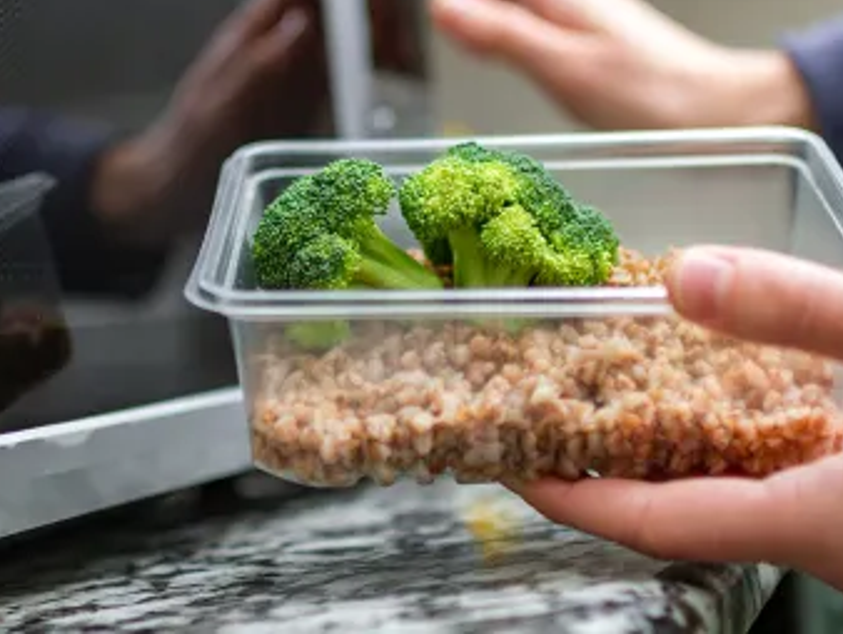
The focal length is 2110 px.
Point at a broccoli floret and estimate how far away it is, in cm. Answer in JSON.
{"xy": [505, 223], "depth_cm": 53.3}
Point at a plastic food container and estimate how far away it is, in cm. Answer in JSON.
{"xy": [547, 340], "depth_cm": 51.6}
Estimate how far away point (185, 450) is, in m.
0.628
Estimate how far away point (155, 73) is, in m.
0.692
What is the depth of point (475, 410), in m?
0.516
